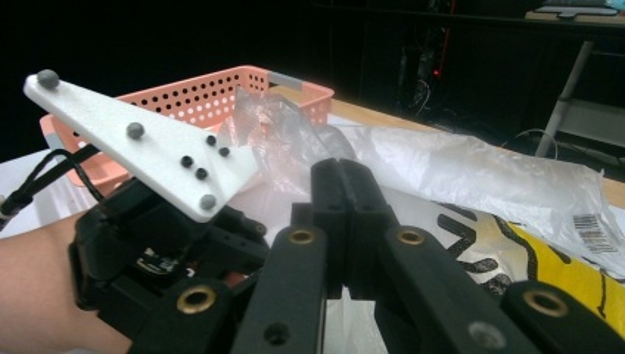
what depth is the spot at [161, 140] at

0.122 meters

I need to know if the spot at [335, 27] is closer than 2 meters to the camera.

yes

